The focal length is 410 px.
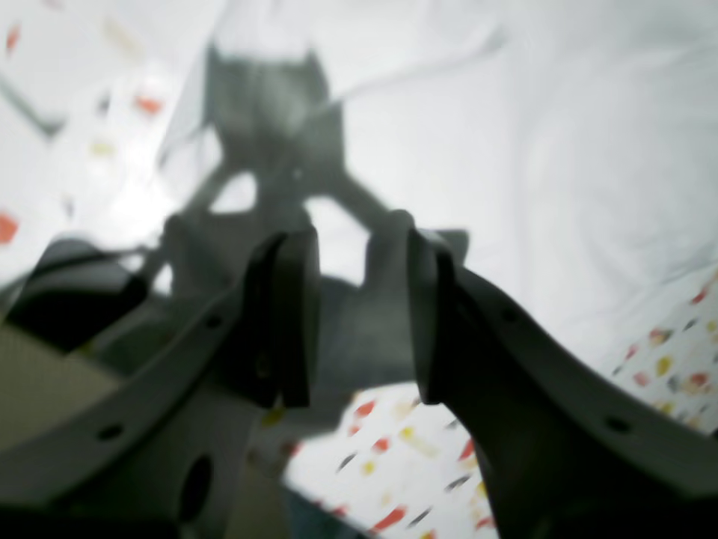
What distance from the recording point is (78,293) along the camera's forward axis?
0.145 m

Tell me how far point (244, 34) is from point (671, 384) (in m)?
0.325

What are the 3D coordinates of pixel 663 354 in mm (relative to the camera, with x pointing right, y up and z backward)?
(197, -55, -264)

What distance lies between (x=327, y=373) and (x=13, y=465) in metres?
0.145

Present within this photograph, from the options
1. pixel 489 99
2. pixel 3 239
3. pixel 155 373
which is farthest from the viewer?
pixel 489 99

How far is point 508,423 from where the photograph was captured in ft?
0.233

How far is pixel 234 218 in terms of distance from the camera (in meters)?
0.158

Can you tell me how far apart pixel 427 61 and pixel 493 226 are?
0.270 feet

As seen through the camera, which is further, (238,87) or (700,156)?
(700,156)

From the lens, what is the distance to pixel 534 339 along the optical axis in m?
0.074

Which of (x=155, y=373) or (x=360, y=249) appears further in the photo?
(x=360, y=249)

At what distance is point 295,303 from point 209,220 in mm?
85

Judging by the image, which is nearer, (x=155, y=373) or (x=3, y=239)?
(x=155, y=373)

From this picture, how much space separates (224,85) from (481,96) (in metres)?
0.111

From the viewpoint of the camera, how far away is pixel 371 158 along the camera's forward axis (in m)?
0.172

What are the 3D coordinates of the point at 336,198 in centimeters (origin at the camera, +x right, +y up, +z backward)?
(-0.9, 3.0, -17.1)

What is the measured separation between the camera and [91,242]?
0.143 meters

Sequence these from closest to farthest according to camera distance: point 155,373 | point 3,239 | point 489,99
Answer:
point 155,373, point 3,239, point 489,99

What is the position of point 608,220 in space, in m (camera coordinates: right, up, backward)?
(0.138, 0.027, -0.226)

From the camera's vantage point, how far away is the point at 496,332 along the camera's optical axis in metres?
0.075

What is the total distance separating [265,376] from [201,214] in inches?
3.37

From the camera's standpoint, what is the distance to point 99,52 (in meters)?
0.131

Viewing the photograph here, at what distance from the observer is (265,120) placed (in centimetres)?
15.4
